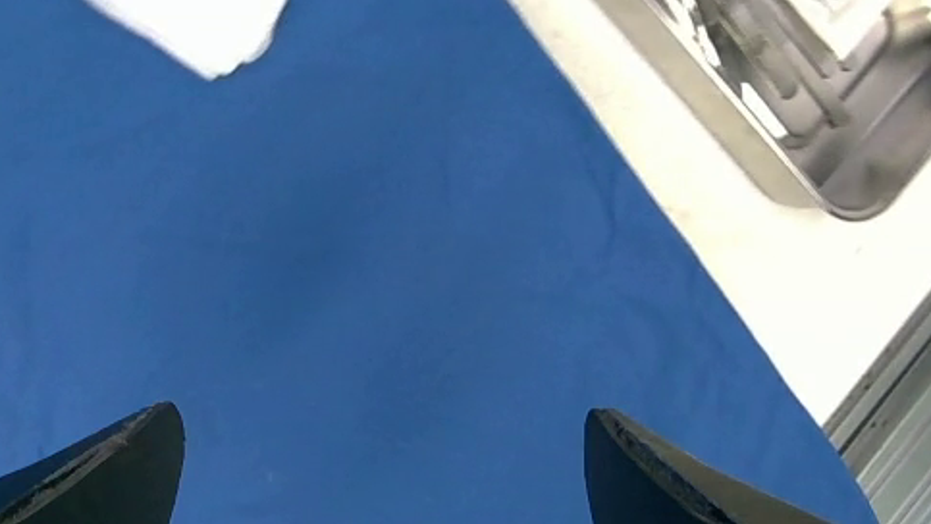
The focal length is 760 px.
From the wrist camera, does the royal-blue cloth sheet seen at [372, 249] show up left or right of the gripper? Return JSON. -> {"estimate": "left"}
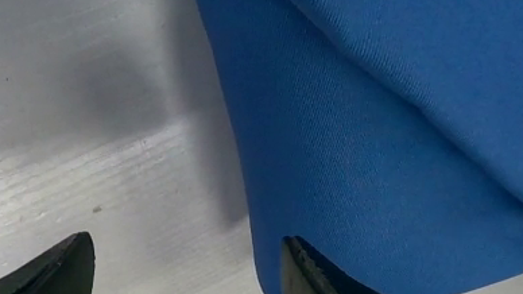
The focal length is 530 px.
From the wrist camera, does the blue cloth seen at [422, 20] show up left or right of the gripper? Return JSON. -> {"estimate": "right"}
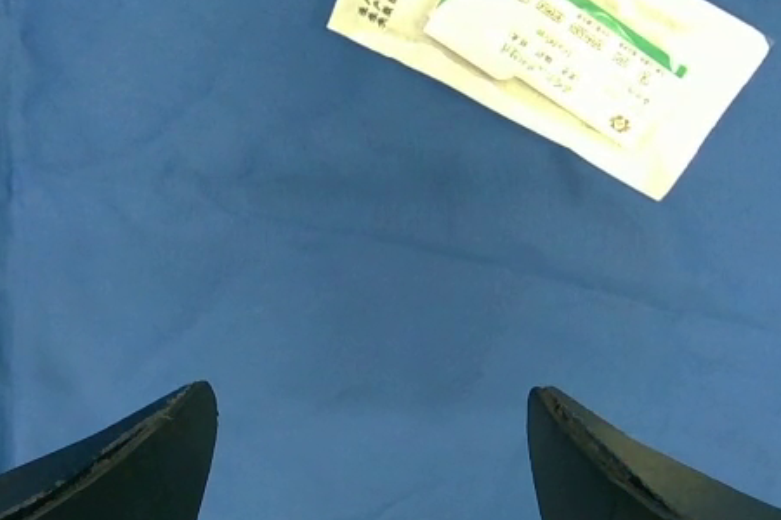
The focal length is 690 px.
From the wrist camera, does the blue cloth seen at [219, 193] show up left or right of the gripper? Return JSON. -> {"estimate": "left"}
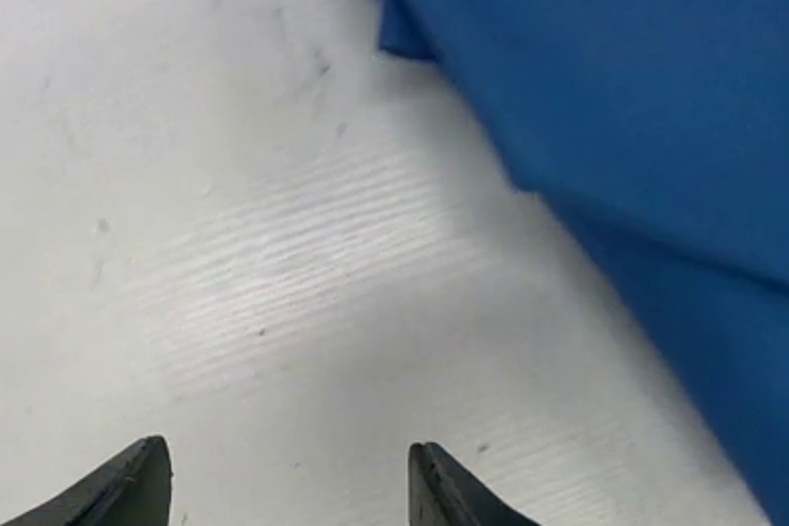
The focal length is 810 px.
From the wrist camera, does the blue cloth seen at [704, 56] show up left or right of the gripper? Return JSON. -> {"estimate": "right"}
